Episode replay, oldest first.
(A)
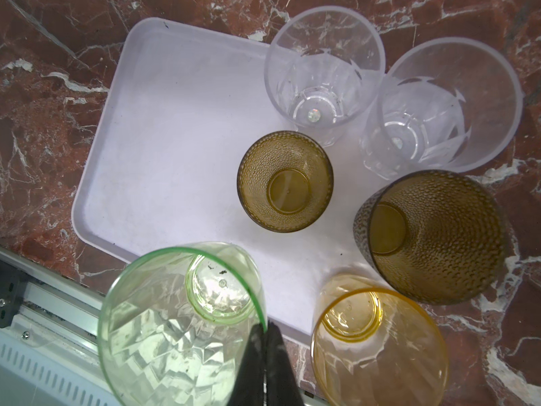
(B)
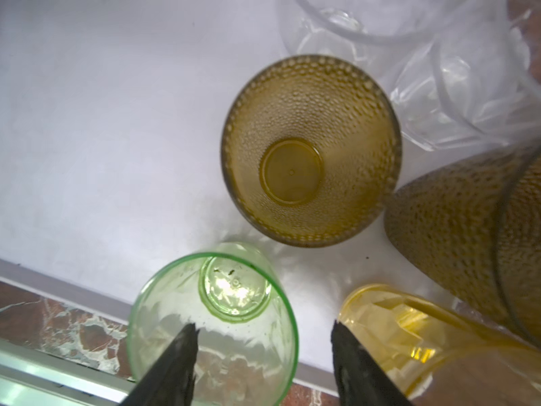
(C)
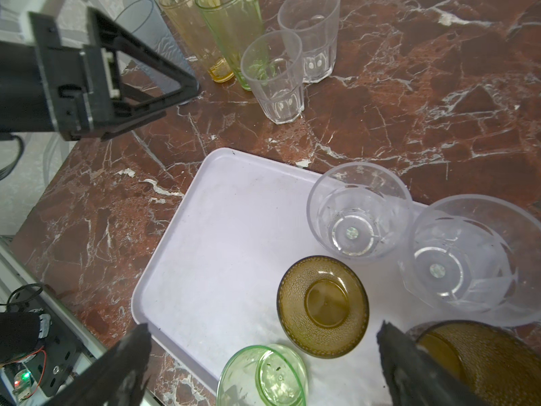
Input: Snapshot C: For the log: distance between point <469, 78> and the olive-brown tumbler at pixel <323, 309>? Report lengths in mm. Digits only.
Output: 334
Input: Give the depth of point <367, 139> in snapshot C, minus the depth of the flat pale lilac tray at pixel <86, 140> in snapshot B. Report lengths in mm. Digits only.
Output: 149
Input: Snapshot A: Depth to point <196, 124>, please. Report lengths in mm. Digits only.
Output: 272
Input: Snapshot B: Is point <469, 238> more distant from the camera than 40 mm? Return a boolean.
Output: true
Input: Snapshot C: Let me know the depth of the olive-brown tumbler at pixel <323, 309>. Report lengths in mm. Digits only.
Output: 257
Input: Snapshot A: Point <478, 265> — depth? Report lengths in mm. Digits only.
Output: 149
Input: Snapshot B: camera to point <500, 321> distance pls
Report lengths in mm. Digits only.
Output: 84
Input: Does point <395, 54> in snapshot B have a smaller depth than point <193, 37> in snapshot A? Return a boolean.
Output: true
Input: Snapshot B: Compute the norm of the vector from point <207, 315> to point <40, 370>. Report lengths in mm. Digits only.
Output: 148
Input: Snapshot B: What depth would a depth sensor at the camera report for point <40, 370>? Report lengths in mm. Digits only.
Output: 177
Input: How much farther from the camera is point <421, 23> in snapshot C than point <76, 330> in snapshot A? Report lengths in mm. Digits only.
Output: 78
